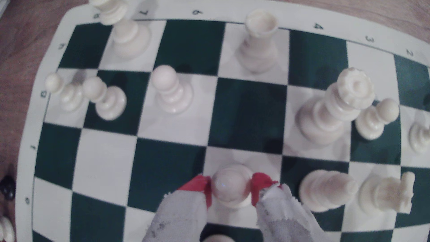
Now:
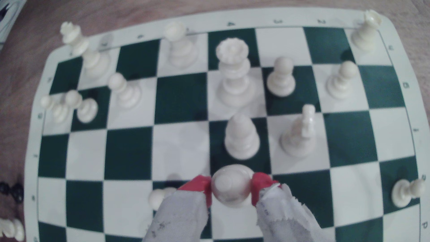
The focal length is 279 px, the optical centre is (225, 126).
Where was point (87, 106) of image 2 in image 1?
[112, 98]
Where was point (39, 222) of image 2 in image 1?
[34, 232]
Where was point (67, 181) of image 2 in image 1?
[74, 193]
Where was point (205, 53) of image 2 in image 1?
[286, 59]
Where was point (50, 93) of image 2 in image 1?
[60, 66]
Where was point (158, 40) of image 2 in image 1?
[223, 23]
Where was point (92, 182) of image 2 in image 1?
[111, 203]
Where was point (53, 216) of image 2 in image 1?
[53, 232]
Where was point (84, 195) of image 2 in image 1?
[98, 219]
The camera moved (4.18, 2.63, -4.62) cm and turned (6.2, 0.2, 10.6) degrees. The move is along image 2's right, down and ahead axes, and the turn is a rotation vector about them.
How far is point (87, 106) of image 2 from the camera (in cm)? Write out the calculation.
Match in image 1: (112, 98)
Lens distortion: too large to triangulate
Estimated depth ≈ 18.1 cm
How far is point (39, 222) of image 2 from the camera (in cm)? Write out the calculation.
Match in image 1: (34, 232)
Lens distortion: too large to triangulate
Estimated depth ≈ 16.0 cm
